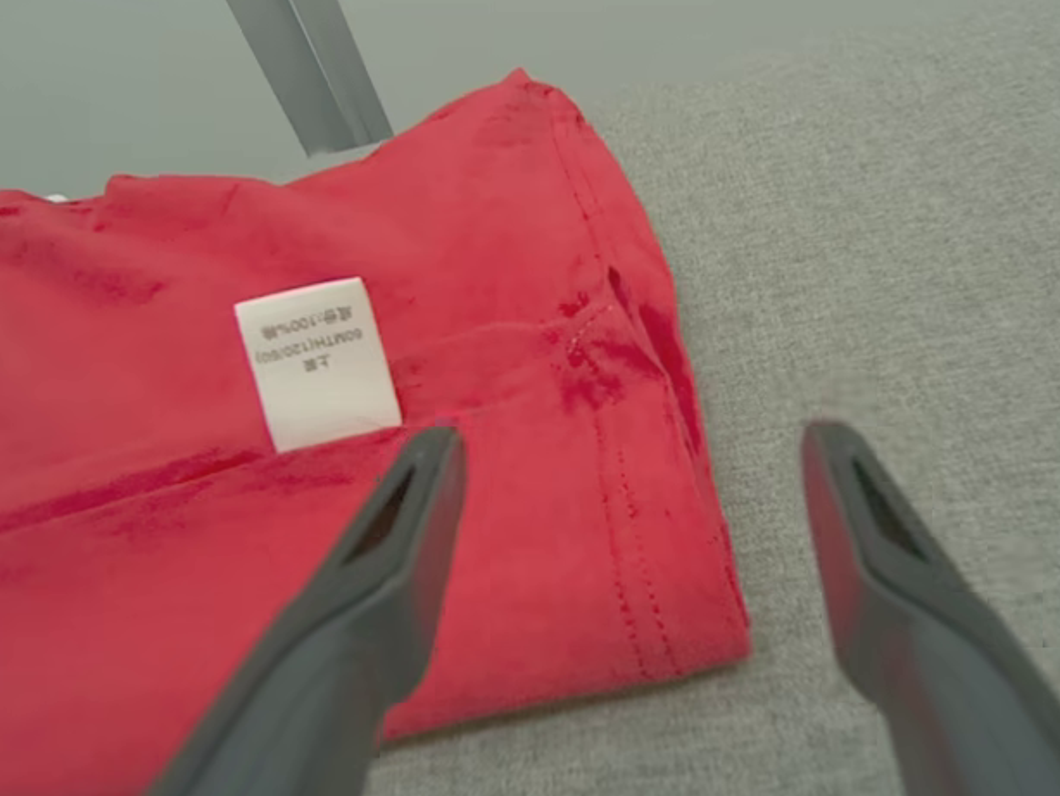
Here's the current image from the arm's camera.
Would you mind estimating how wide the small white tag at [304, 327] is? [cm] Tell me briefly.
2.7 cm or so.
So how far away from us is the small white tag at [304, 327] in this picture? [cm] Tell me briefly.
The depth is 17.6 cm.
